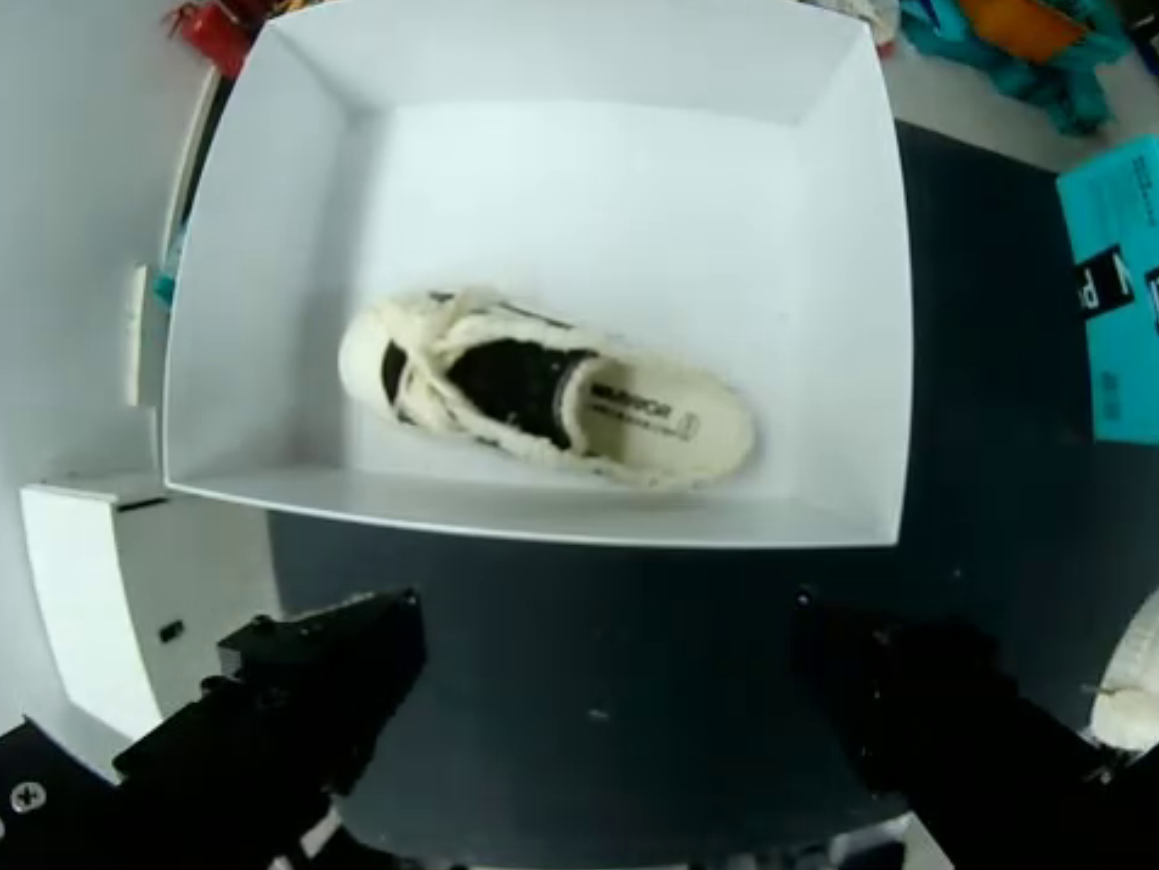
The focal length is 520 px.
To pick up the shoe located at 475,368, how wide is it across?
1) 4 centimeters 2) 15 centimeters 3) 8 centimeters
3
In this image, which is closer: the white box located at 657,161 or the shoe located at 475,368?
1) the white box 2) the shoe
2
